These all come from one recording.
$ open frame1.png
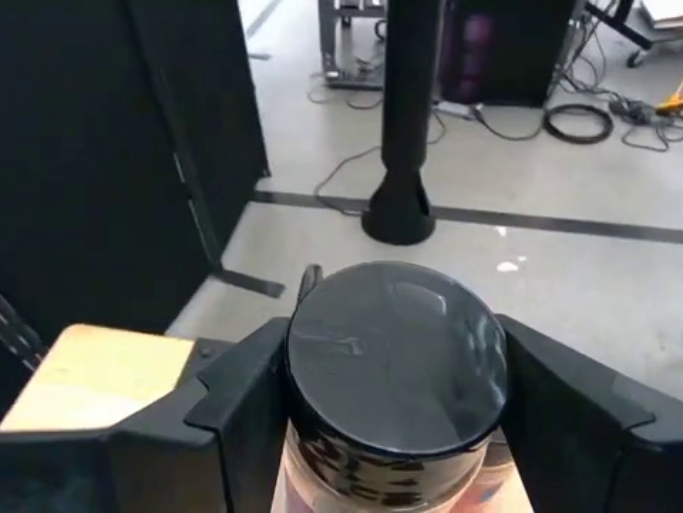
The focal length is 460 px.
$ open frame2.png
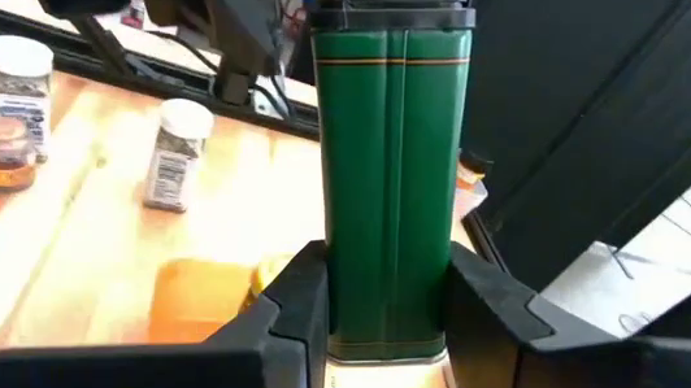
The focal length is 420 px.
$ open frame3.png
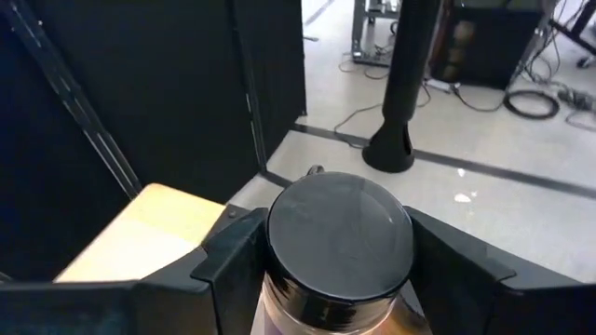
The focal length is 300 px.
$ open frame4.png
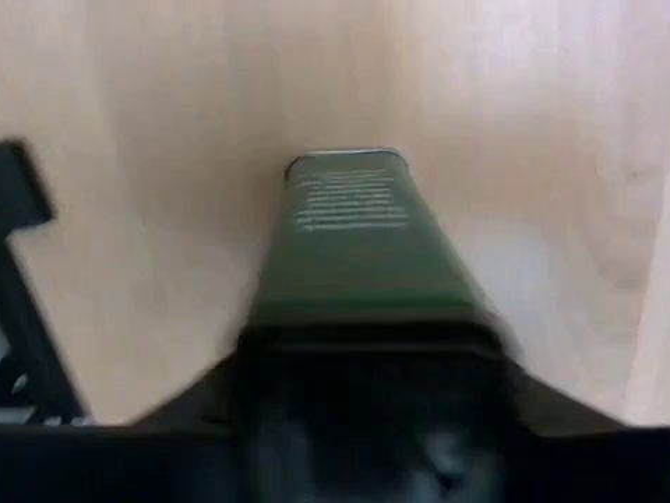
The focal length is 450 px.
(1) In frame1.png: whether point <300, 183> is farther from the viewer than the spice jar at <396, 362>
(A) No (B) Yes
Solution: B
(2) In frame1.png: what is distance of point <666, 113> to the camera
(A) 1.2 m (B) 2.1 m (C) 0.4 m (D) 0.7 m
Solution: B
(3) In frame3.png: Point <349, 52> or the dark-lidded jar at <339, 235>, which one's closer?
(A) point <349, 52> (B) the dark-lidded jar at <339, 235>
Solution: B
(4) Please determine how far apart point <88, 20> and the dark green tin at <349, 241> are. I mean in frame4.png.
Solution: 0.1 m
